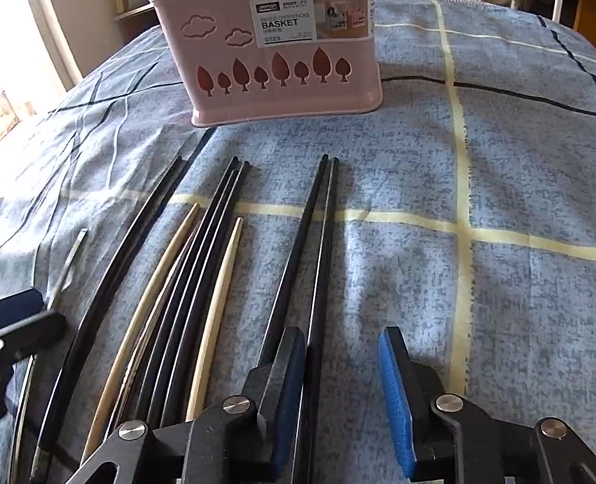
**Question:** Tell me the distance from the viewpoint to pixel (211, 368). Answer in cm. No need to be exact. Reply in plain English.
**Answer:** The camera is separated from pixel (211, 368) by 13 cm.

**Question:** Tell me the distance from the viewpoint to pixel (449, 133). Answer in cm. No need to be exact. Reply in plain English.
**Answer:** The camera is separated from pixel (449, 133) by 19 cm.

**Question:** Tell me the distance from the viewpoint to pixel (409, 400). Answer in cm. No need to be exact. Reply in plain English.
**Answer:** The camera is separated from pixel (409, 400) by 8 cm.

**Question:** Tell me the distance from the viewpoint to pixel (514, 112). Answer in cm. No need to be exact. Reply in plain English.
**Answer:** The camera is separated from pixel (514, 112) by 20 cm.

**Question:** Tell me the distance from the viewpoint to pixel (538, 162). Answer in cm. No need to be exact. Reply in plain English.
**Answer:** The camera is separated from pixel (538, 162) by 17 cm.

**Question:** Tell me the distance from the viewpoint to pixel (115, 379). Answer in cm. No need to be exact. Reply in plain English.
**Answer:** The camera is separated from pixel (115, 379) by 14 cm.

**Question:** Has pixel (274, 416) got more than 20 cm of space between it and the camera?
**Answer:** No

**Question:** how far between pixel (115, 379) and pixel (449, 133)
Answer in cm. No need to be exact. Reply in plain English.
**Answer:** Taking depth into account, pixel (115, 379) and pixel (449, 133) are 23 cm apart.

